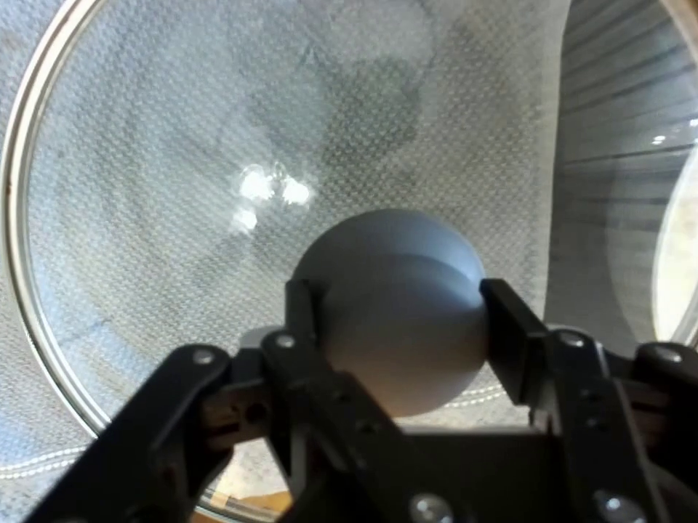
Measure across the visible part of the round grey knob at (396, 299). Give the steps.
True span ≈ 6.0 cm
Edge pixels: (366, 213), (436, 408)
Span in the image = √((436 − 366)² + (408 − 213)²) = 207 px
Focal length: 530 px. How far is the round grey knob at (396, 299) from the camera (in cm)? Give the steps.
Distance from the camera = focal length × true span ÷ span in the image = 530 × 6.0 ÷ 207 = 15.4 cm
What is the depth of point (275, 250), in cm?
29.4
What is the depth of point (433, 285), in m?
0.142
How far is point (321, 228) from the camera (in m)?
0.289
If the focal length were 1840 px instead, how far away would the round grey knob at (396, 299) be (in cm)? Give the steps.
Distance from the camera = focal length × true span ÷ span in the image = 1840 × 6.0 ÷ 207 = 53.3 cm
